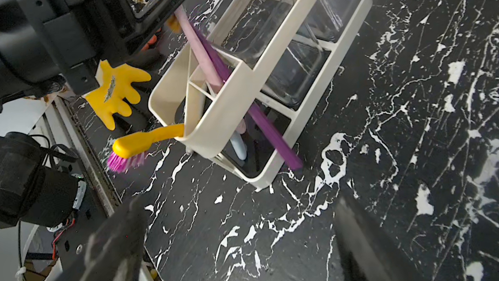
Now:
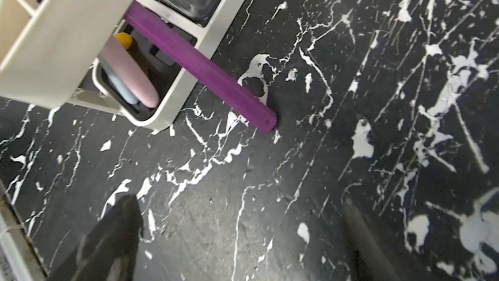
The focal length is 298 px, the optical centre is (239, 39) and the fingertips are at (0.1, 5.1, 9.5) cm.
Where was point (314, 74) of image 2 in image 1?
[382, 149]
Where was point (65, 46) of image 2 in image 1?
[223, 119]
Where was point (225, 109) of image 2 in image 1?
[313, 173]
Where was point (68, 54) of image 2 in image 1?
[224, 124]
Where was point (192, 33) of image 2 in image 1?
[286, 115]
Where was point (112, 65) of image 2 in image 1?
[238, 134]
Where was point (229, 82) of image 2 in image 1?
[315, 153]
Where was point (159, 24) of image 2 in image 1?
[260, 107]
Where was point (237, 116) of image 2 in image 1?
[323, 179]
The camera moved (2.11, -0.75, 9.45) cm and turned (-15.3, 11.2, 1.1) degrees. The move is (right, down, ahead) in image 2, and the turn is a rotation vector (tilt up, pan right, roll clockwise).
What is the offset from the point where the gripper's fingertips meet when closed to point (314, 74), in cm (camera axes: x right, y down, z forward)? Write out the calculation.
Match in image 1: (382, 149)
Lens distortion: small, but non-square pixels can throw off triangulation
Estimated depth ≈ 18.0 cm
Right of the camera = (x - centre x) × depth / focal length = (314 - 239) × 18.0 / 298 = 4.5 cm
Down from the camera = (y - centre y) × depth / focal length = (74 - 39) × 18.0 / 298 = 2.1 cm
From the fingertips = (right, down, depth) - fingertips = (4.5, 2.1, 18.0) - (0.1, 5.1, 9.5) = (4.4, -3.0, 8.5) cm
Would closing now pinch that exact spot? no
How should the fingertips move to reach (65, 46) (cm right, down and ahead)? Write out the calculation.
Match in image 1: (223, 119)
Lens distortion: small
Without the rotation = (223, 119) rotated by (15.3, -11.2, -1.1) degrees = (165, 39)
Parallax in x = 165 - 65 = 100 px
Pixels from centre = 165 - 239 = -74 px
Depth = (focal length × move right - pixels from centre × move ahead) / parallax = (298 × 2.11 - (-74) × 9.45) / 100 = (628.78 - (-699.3)) / 100 = 1328.08 / 100 = 13.3 cm
Right of the camera = (x - centre x) × depth / focal length = (65 - 239) × 13.3 / 298 = -7.8 cm
Down from the camera = (y - centre y) × depth / focal length = (46 - 39) × 13.3 / 298 = 0.3 cm
From the fingertips = (right, down, depth) - fingertips = (-7.8, 0.3, 13.3) - (0.1, 5.1, 9.5) = (-7.9, -4.8, 3.8) cm
Would closing now pinch that exact spot? no
